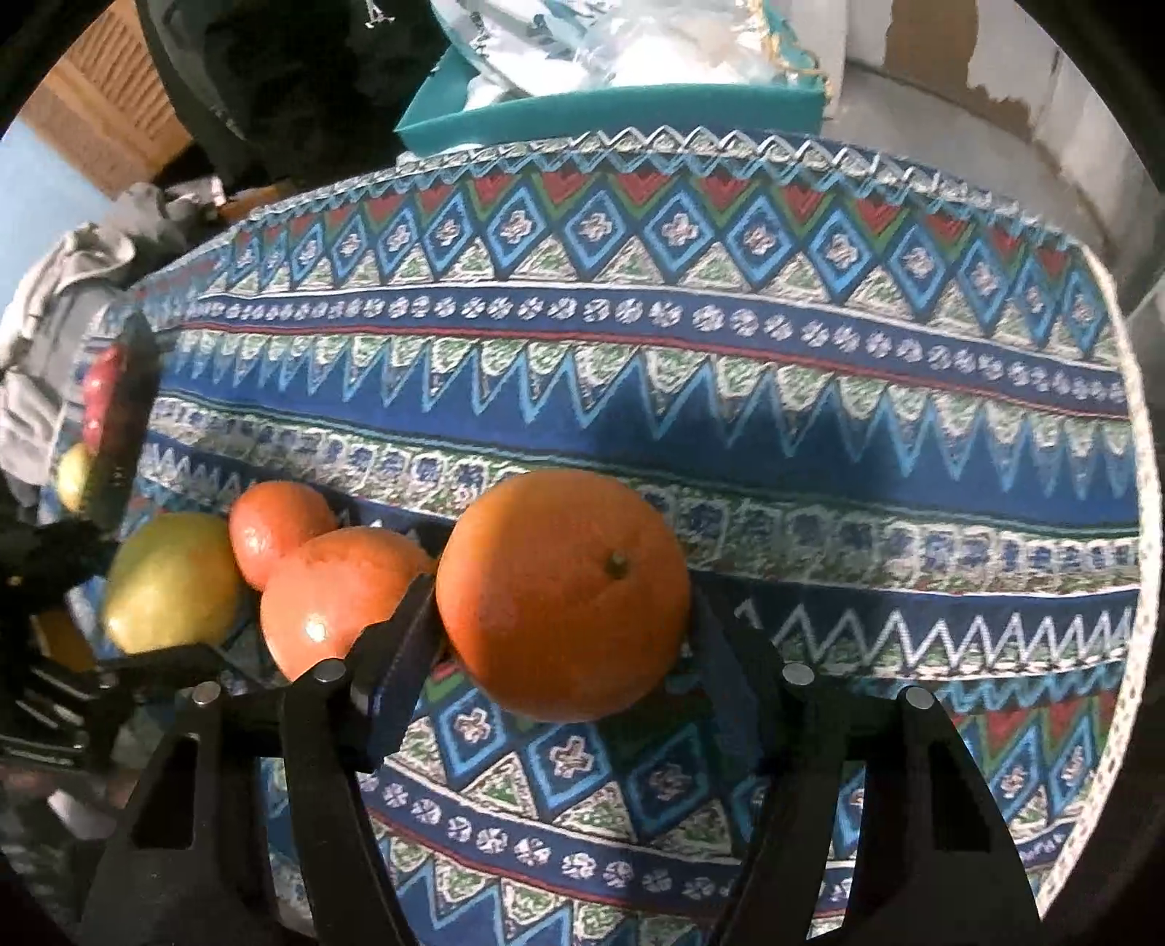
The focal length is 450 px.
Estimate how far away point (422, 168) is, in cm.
20.1
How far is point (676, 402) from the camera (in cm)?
15.6
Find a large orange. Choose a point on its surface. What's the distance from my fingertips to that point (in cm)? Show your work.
Where the fingertips would meet: pixel (567, 594), depth ≈ 12.9 cm
Large orange: pixel (565, 594), depth ≈ 9.0 cm
Ahead = object depth - fingertip depth = 9.0 - 12.9 = -3.9 cm
Right of the fingertips ≈ -0.1 cm
Down from the fingertips ≈ -1.1 cm
Total distance = sqrt(ahead^2 + right^2 + down^2) = sqrt((-3.9)^2 + (-0.1)^2 + (-1.1)^2) = 4.1 cm
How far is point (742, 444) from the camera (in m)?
0.15
